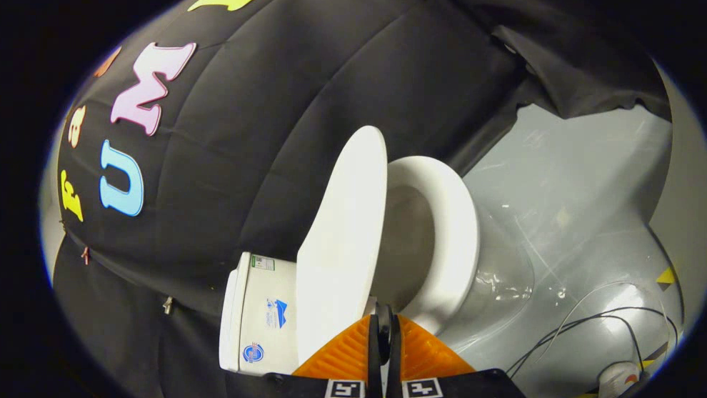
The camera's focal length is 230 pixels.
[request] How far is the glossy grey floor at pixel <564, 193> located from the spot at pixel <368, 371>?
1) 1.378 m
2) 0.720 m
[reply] 2
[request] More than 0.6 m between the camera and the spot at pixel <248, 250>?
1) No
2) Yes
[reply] 2
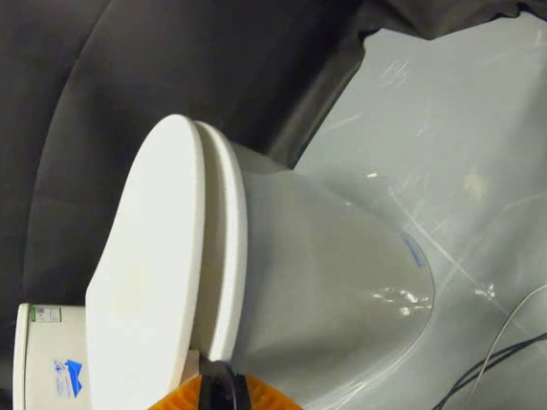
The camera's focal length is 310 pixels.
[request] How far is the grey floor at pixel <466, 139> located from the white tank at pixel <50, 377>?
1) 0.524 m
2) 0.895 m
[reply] 2
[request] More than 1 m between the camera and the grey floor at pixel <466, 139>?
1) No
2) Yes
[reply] 1
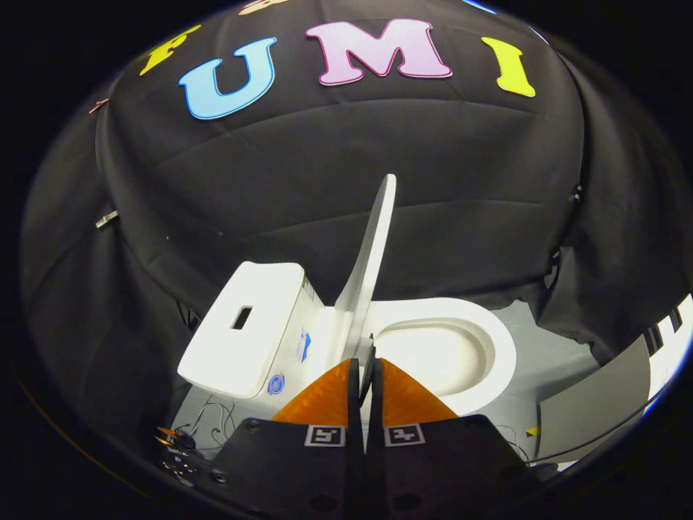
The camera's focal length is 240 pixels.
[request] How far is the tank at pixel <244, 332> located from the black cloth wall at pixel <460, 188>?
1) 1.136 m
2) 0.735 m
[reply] 2
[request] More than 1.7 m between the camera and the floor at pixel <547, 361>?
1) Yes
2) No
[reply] 2
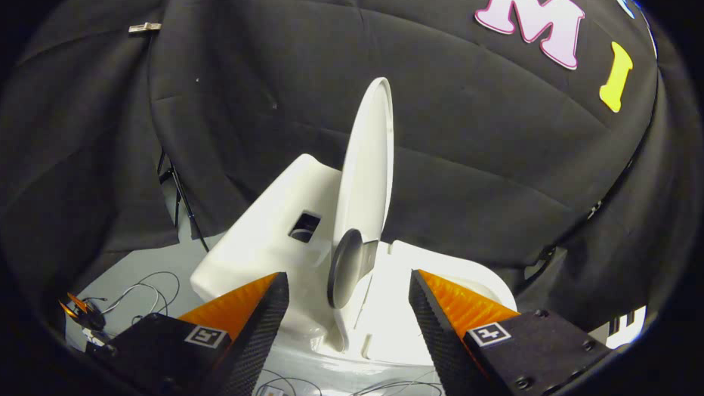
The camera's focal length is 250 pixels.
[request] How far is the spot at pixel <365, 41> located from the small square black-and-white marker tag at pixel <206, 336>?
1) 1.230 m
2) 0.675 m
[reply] 2
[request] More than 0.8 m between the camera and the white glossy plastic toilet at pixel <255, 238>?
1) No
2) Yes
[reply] 1
